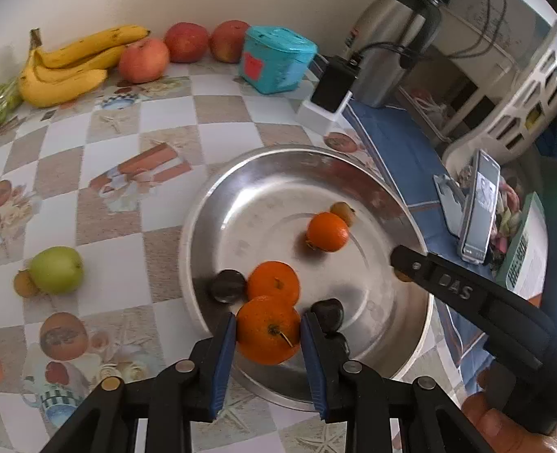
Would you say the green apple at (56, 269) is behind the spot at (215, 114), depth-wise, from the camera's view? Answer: no
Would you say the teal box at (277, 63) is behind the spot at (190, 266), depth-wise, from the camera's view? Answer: yes
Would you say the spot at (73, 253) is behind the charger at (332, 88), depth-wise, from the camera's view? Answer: no
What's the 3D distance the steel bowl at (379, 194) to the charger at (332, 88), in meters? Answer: 0.138 meters
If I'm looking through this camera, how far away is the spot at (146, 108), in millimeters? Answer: 252 millimeters
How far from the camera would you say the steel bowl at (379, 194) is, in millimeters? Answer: 255 millimeters
